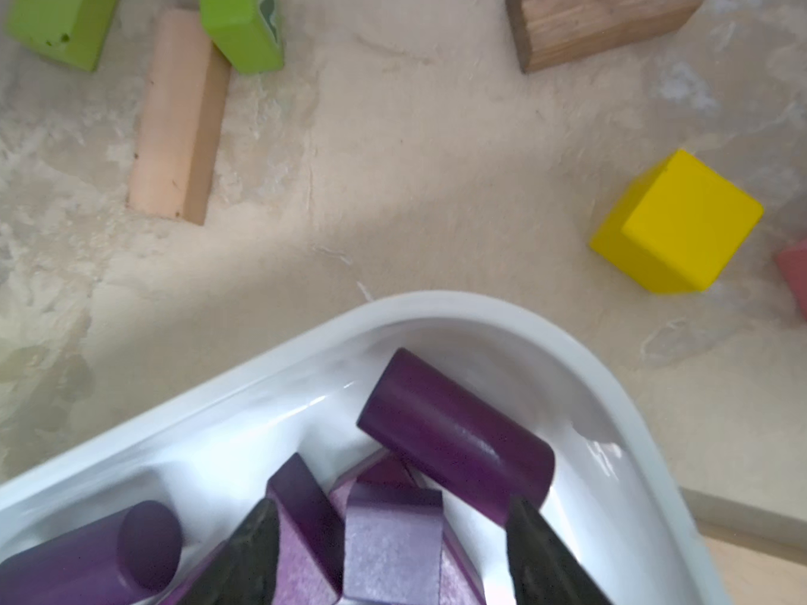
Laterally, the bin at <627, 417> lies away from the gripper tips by 50 mm to the right.
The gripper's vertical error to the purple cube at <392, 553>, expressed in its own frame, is 38 mm down.
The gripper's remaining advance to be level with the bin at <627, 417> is 6 mm.
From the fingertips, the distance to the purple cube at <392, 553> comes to 43 mm.
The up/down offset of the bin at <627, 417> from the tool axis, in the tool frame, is 27 mm up.
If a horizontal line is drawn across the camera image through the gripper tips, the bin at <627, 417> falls above it.
